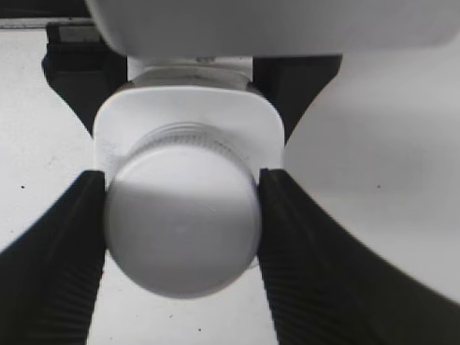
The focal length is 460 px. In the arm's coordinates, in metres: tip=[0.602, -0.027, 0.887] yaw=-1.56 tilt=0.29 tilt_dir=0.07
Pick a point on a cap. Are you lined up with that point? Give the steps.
Cap: pixel (182, 231)
Spot straight below the gripper: (183, 206)
Error right in the picture ≈ 0.000 m
Error up in the picture ≈ 0.001 m
Picture right, in the arm's axes = (cos(yaw), sin(yaw)) = (cos(-1.56), sin(-1.56)) = (0.011, -1.000)
Picture up, in the arm's axes = (-sin(yaw), cos(yaw)) = (1.000, 0.011)
Move = error right * picture right + error up * picture up = 0.000 * (0.011, -1.000) + 0.001 * (1.000, 0.011) = (0.001, 0.000) m
Target = tip + move = (0.602, -0.027) + (0.001, 0.000) = (0.603, -0.027) m
Length of the move = sqrt(0.001^2 + 0.000^2) = 0.001 m
Lined up (within 0.02 m)? 0.001 < 0.02, so yes
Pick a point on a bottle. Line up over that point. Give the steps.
Bottle: pixel (186, 113)
Spot straight below the gripper: (183, 206)
Error right in the picture ≈ 0.001 m
Error up in the picture ≈ 0.024 m
Picture right, in the arm's axes = (cos(yaw), sin(yaw)) = (cos(-1.56), sin(-1.56)) = (0.011, -1.000)
Picture up, in the arm's axes = (-sin(yaw), cos(yaw)) = (1.000, 0.011)
Move = error right * picture right + error up * picture up = 0.001 * (0.011, -1.000) + 0.024 * (1.000, 0.011) = (0.024, -0.001) m
Target = tip + move = (0.602, -0.027) + (0.024, -0.001) = (0.626, -0.028) m
Length of the move = sqrt(0.024^2 + (-0.001)^2) = 0.024 m
Already lined up (within 0.02 m)? 0.024 >= 0.02, so no
